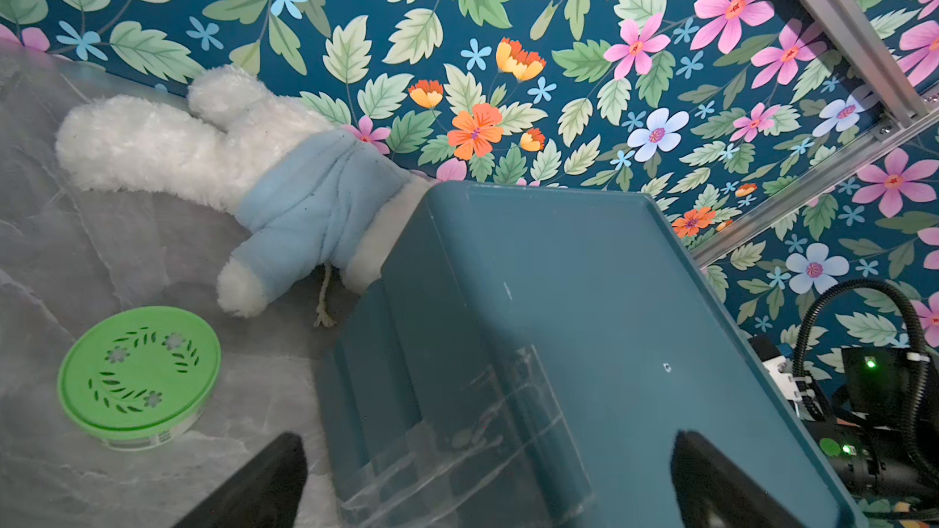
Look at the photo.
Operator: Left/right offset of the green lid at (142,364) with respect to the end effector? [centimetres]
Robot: 19.8 left
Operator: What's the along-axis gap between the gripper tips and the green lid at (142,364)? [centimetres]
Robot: 9.6
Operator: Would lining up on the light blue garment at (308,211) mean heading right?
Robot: No
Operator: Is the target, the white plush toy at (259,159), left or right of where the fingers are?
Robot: left
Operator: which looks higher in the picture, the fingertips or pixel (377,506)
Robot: The fingertips
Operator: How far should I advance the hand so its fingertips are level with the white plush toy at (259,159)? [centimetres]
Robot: 22.1
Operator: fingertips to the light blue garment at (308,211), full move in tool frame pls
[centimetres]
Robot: 14.5 left; 2.8 down; 20.7 forward
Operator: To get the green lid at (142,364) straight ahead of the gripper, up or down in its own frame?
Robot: down
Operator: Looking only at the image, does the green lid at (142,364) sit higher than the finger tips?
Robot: Yes
